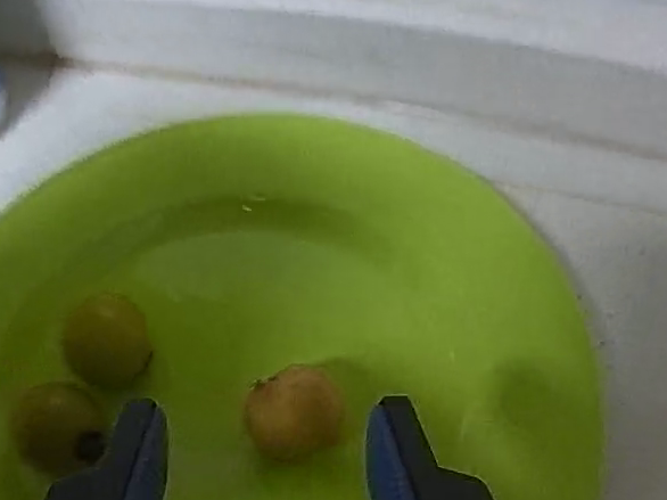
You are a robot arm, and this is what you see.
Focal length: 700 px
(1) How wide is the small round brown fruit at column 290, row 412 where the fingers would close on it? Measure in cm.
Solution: 2.8 cm
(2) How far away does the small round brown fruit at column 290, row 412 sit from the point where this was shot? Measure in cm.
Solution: 18.3 cm
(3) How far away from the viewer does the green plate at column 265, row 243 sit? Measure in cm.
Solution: 24.4 cm
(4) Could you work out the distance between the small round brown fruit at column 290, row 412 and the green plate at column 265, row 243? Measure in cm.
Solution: 7.5 cm
